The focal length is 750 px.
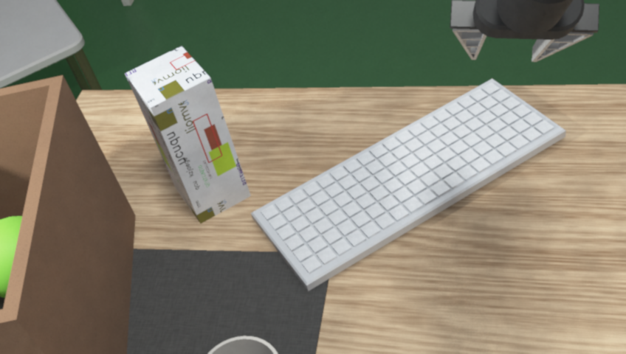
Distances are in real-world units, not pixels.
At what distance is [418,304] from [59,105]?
410mm

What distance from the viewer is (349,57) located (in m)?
2.54

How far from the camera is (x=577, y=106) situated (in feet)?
3.04

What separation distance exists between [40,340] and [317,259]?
313 millimetres

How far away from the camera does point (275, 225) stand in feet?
2.79

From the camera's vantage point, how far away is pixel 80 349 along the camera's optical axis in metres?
0.67

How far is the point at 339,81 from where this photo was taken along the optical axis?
246.4 centimetres

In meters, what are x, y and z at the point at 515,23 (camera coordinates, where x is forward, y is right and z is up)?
(0.511, 0.137, 0.104)

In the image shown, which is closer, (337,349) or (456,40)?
(337,349)

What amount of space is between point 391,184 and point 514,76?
1596 millimetres

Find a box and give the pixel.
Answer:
(190,132)

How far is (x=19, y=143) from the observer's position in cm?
80.9

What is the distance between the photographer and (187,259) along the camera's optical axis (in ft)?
2.83

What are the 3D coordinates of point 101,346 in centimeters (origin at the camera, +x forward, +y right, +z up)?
(71.8, -20.1, -16.1)

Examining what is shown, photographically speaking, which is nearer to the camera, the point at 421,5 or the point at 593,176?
the point at 593,176

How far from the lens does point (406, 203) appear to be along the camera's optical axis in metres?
0.84

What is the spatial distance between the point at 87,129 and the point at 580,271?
536 mm

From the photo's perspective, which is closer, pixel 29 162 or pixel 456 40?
pixel 29 162
